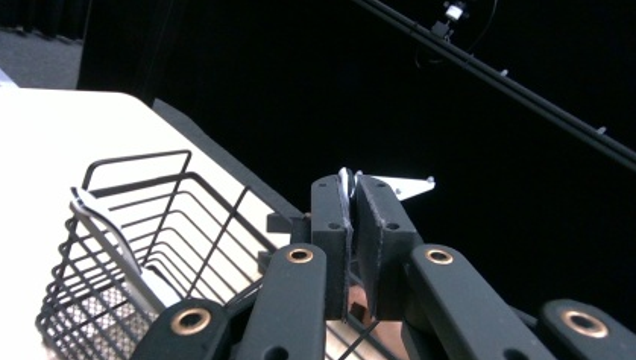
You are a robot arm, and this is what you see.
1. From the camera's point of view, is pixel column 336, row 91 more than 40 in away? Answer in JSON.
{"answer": true}
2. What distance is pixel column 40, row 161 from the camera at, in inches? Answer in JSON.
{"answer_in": 13.2}
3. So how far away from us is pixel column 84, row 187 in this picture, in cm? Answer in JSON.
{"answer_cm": 16.3}
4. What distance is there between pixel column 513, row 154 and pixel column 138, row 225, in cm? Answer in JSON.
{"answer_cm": 104.6}
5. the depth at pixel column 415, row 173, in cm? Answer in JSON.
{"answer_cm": 116.5}
